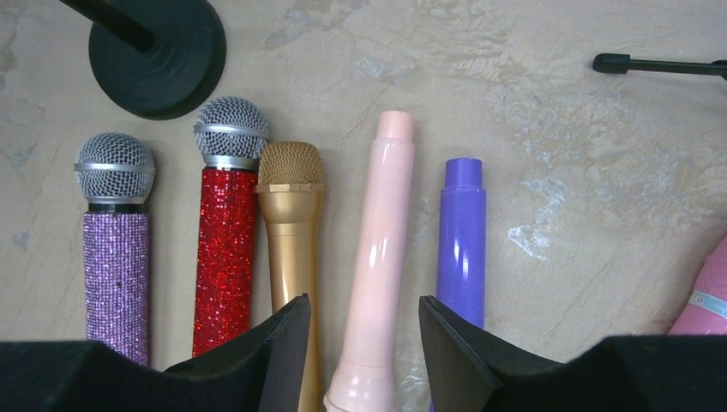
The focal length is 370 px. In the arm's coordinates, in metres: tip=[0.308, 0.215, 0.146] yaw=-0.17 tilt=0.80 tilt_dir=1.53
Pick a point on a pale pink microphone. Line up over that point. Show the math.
Pale pink microphone: at (381, 223)
Spot straight below the gripper: (386, 273)
Offset right in the picture ≈ -0.003 m
Offset up in the picture ≈ 0.034 m
Picture right, in the arm's axes = (cos(yaw), sin(yaw)) = (cos(-0.17), sin(-0.17)) = (0.986, -0.169)
Picture up, in the arm's axes = (-sin(yaw), cos(yaw)) = (0.169, 0.986)
Move = offset right · picture right + offset up · picture up = -0.003 · (0.986, -0.169) + 0.034 · (0.169, 0.986) = (0.003, 0.034) m
New position = tip + move = (0.308, 0.215) + (0.003, 0.034) = (0.311, 0.249) m
Length of the move = √(0.003² + 0.034²) = 0.034 m
Lined up already (within 0.02 m)? 0.034 ≥ 0.02, so no
